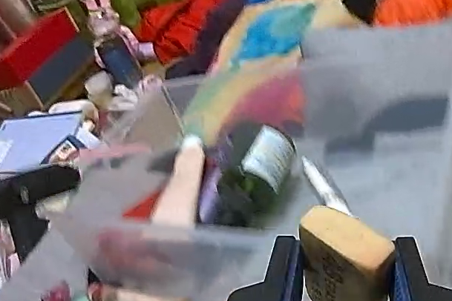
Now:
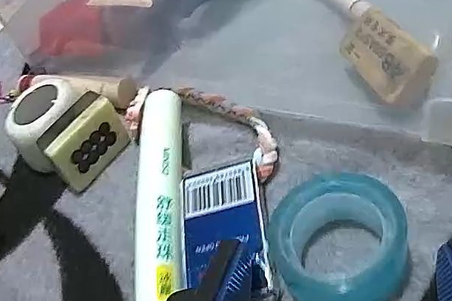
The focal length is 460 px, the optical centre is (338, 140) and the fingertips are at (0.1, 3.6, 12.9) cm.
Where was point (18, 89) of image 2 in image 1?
[89, 300]
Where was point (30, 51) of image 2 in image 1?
[91, 258]
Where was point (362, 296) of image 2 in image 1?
out of view
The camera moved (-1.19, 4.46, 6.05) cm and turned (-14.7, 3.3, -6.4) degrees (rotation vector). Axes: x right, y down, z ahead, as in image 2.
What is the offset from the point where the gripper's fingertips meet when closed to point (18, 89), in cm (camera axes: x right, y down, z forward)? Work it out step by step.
Match in image 1: (89, 300)
Lens distortion: too large to triangulate
Depth ≈ 20.6 cm
Right of the camera ≈ -17.6 cm
Down from the camera ≈ -2.8 cm
Offset = (right, down, depth) − fingertips = (-17.6, -2.8, 20.6) − (0.1, 3.6, 12.9) = (-17.7, -6.4, 7.7) cm
Would closing now pinch that exact spot? no
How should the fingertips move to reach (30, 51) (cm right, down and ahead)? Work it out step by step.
Match in image 1: (91, 258)
Lens distortion: too large to triangulate
Depth ≈ 21.3 cm
Right of the camera ≈ -17.4 cm
Down from the camera ≈ -5.0 cm
Offset = (right, down, depth) − fingertips = (-17.4, -5.0, 21.3) − (0.1, 3.6, 12.9) = (-17.5, -8.6, 8.4) cm
Would closing now pinch that exact spot? no
